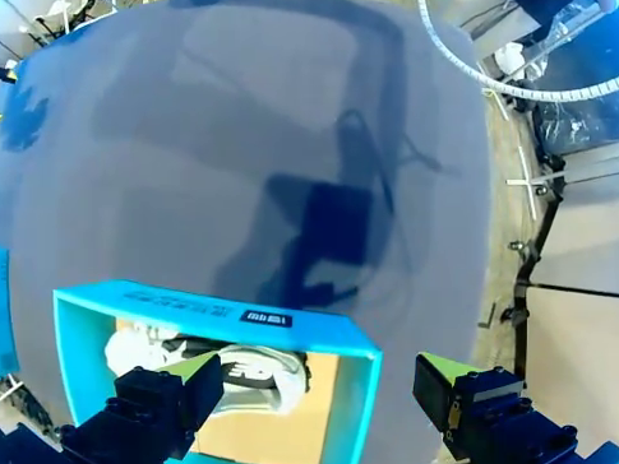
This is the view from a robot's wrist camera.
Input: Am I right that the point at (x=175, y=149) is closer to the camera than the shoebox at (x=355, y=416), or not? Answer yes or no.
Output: No
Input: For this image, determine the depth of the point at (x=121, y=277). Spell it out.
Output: Thirty-four centimetres
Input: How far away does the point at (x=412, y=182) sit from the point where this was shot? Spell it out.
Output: Thirty-eight centimetres
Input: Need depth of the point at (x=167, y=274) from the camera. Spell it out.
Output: Thirty-five centimetres
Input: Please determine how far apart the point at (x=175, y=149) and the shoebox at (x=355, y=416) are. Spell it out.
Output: Forty-three centimetres
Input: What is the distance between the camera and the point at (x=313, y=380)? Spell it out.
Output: Thirty-four centimetres
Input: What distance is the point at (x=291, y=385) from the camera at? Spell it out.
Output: Twenty-five centimetres
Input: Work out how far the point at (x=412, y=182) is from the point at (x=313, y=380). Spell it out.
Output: Thirty-three centimetres
